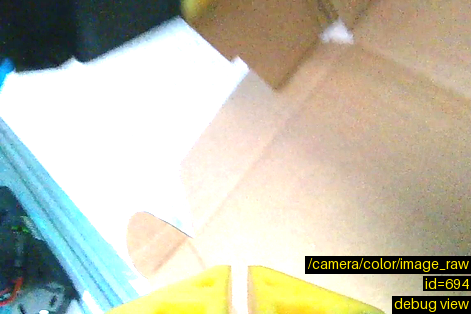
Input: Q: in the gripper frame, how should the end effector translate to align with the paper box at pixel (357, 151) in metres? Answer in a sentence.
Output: Jog 0.064 m to the right and 0.002 m up.
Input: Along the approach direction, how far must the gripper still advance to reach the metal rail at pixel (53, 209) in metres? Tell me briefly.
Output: 0.201 m forward.
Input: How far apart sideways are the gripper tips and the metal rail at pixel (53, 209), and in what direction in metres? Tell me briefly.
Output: Just about 0.187 m to the left.
